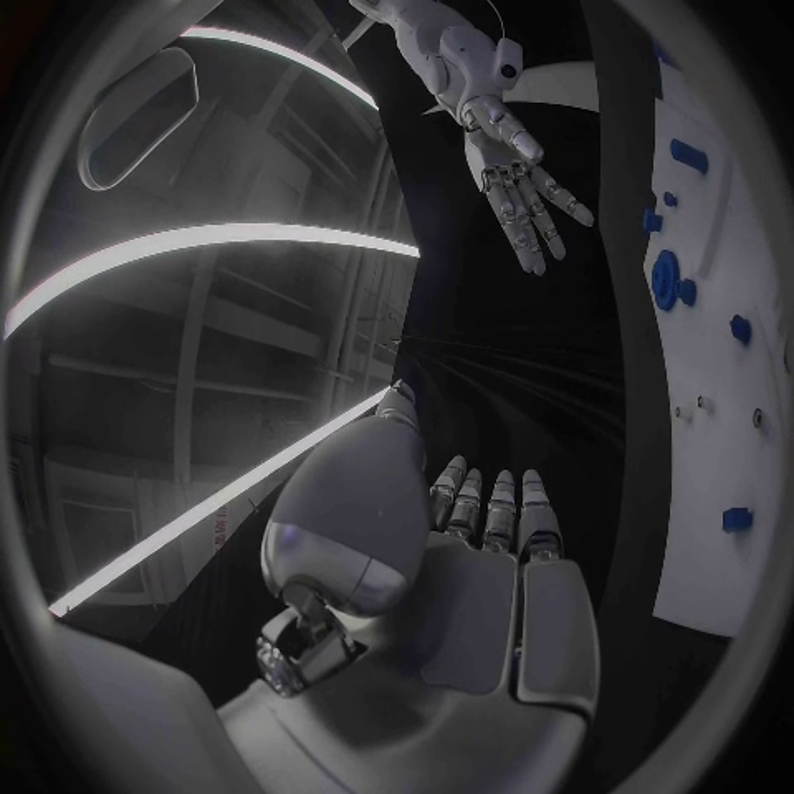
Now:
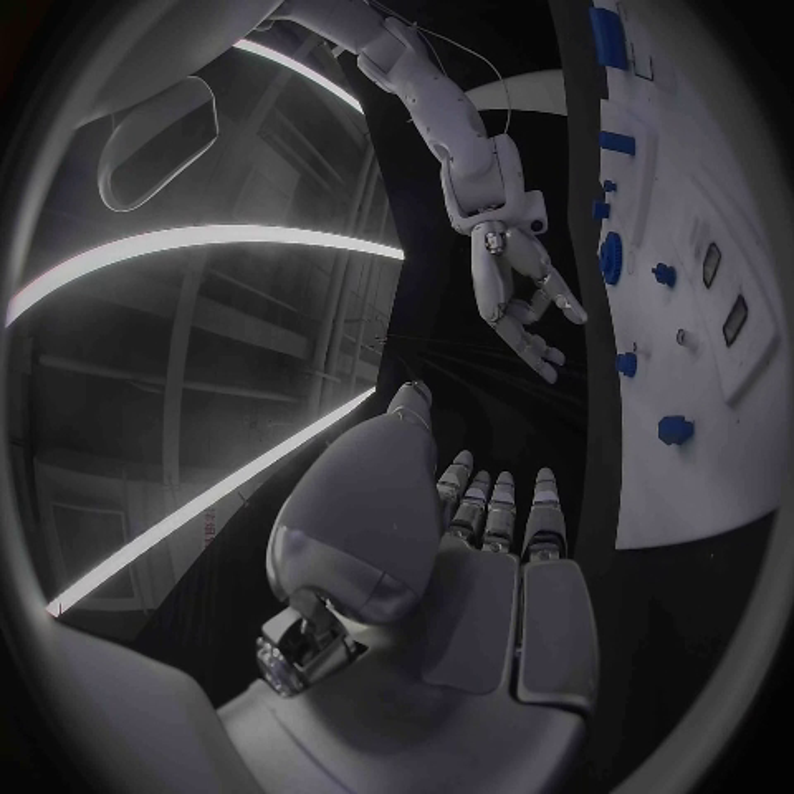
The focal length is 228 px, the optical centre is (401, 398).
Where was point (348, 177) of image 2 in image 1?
[360, 173]
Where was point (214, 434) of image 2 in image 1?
[225, 432]
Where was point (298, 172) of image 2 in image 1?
[310, 169]
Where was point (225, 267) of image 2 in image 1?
[236, 265]
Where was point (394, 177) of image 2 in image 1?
[409, 173]
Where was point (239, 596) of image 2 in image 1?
[248, 605]
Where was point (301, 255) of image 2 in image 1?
[314, 253]
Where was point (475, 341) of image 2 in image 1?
[494, 345]
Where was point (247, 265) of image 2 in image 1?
[258, 263]
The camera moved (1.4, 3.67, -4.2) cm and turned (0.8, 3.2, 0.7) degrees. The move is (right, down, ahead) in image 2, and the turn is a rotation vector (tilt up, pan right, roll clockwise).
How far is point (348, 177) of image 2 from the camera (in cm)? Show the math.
Same point in image 1: (360, 173)
Lens distortion: too large to triangulate
Estimated depth ≈ 224.0 cm
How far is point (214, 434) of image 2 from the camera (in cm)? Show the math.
Same point in image 1: (225, 432)
Lens distortion: too large to triangulate
Estimated depth ≈ 177.6 cm
